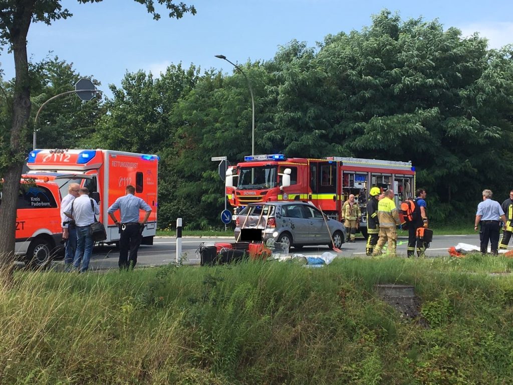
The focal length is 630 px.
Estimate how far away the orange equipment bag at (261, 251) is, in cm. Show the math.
Endpoints: (247, 251), (271, 251)
Physical span ≈ 36.8 cm
Span in the image = 271 - 247 = 24 px
Distance = focal length · physical span / span in the image = 630 · 36.8 / 24 = 966.0 cm
